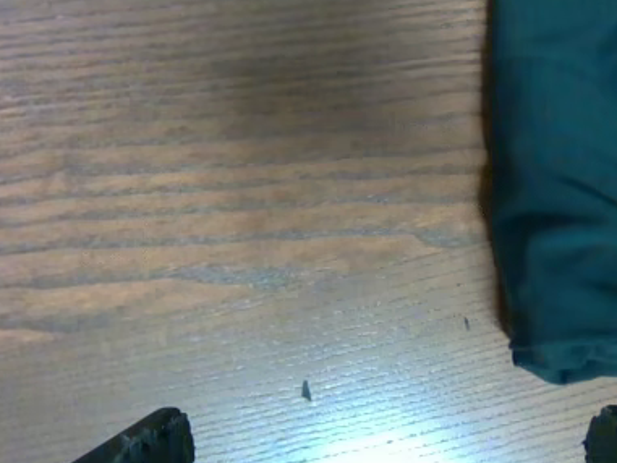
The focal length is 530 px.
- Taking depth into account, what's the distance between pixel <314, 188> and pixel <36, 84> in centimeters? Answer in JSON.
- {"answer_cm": 13.1}
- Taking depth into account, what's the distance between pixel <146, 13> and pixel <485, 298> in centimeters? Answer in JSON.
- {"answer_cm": 20.6}
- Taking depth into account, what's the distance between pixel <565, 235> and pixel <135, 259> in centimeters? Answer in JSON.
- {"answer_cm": 19.6}
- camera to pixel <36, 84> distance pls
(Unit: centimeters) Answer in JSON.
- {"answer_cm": 25.6}
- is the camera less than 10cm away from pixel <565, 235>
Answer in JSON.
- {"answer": false}
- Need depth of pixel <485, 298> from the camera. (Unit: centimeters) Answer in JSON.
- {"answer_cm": 24.2}
